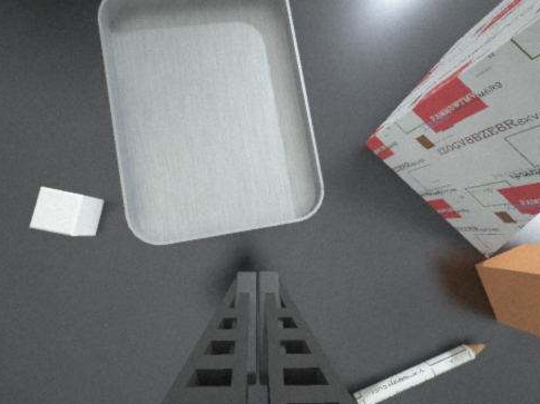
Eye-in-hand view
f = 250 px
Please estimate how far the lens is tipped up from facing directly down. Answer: 10°
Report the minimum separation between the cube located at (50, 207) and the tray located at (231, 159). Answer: 18 mm
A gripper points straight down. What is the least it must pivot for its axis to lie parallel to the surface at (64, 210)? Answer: 90°
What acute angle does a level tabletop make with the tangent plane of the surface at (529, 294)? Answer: 90°
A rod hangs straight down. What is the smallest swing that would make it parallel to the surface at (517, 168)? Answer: 0°
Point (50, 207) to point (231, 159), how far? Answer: 109 mm
